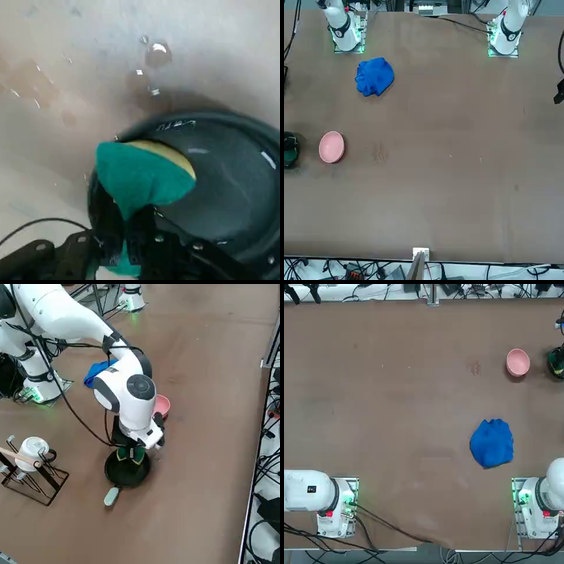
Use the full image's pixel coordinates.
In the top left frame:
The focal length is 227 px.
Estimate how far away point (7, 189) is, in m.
0.222
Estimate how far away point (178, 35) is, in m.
0.145
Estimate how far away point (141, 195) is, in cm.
13.4
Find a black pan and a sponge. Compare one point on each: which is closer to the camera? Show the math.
Black pan: at (234, 186), depth ≈ 17.2 cm
Sponge: at (142, 175), depth ≈ 13.7 cm
Comparison: 13.7 < 17.2
Closer to the camera: sponge
